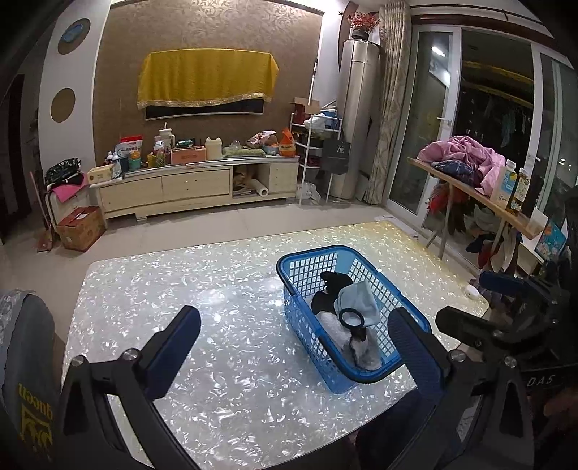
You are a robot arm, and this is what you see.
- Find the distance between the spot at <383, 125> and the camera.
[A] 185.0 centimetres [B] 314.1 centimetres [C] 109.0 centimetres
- [A] 185.0 centimetres
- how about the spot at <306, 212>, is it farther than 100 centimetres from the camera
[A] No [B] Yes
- [B] Yes
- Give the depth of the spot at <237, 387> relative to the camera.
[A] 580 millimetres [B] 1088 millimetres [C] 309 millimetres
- [C] 309 millimetres
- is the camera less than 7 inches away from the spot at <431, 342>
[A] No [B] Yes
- [B] Yes
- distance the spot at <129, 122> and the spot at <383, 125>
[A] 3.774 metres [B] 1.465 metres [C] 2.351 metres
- [C] 2.351 metres
